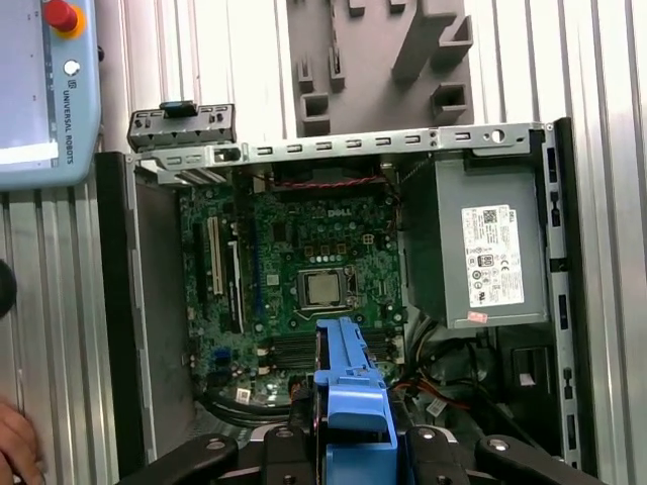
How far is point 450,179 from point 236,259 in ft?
0.674

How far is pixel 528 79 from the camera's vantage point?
0.470 m

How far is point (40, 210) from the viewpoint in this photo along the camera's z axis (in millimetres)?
472

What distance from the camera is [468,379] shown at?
17.70 inches

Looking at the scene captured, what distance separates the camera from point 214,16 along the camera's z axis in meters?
0.470

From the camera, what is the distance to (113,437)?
0.471 metres

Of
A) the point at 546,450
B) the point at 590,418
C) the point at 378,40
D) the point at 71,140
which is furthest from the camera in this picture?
the point at 378,40

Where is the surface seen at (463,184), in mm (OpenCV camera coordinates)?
(109, -49, 311)

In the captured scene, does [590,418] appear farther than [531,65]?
No

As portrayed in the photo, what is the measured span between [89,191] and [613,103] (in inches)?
24.81

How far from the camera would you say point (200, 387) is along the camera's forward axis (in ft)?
1.459

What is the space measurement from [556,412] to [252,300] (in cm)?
28.3

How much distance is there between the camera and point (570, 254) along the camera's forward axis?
297mm

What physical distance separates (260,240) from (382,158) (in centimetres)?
19.3

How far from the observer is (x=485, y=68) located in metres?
0.470

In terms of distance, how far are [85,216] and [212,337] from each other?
211mm

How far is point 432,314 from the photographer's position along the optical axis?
35.6 cm

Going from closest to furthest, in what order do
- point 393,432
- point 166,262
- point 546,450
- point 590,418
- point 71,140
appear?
point 393,432, point 590,418, point 546,450, point 166,262, point 71,140

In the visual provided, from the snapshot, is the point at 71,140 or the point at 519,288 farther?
the point at 71,140

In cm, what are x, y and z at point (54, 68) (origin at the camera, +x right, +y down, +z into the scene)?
(-29.3, -19.5, 42.9)

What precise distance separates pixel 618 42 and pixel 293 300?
48.9 cm

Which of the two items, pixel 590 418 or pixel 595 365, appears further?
pixel 595 365

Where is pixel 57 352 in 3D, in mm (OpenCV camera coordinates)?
(-318, 125, 471)
